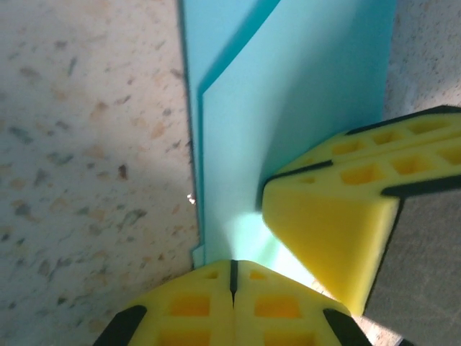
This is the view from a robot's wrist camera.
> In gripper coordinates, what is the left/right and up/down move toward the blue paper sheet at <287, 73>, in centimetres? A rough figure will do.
right: 2 / up: 6
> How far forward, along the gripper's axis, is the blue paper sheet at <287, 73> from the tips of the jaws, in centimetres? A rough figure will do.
2
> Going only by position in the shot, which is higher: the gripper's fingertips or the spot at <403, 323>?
the gripper's fingertips
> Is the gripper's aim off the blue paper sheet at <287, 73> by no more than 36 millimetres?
no
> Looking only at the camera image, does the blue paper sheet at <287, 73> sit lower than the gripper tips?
no
